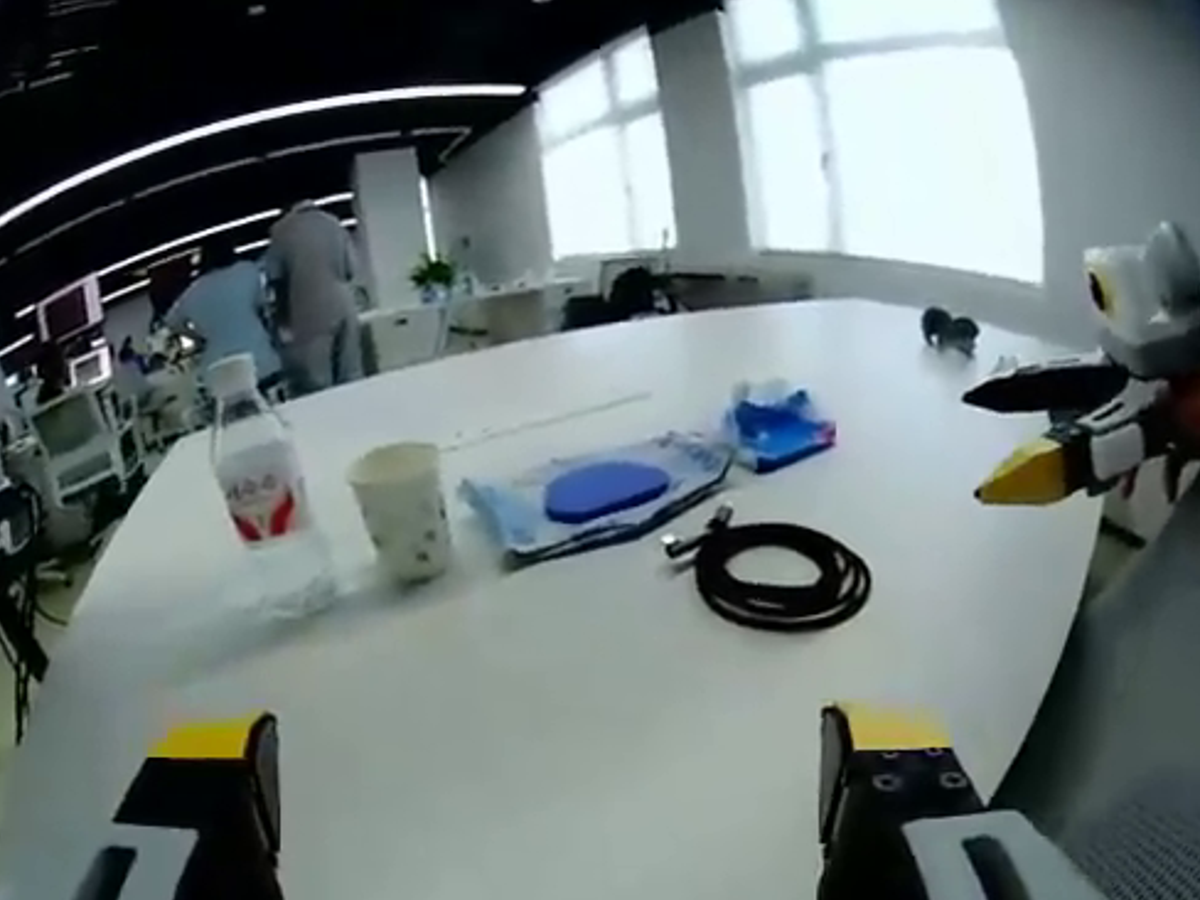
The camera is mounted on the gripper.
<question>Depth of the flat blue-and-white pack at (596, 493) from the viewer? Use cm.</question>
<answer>41.2 centimeters</answer>
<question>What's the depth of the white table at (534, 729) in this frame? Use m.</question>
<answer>0.228 meters</answer>
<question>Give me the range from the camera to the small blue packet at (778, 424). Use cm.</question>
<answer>48.2 centimeters</answer>
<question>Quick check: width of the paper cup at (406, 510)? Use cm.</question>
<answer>5.5 centimeters</answer>
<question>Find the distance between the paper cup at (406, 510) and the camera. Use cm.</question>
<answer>32.2 centimeters</answer>
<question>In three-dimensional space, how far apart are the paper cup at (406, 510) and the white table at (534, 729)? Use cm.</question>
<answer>15.9 centimeters</answer>
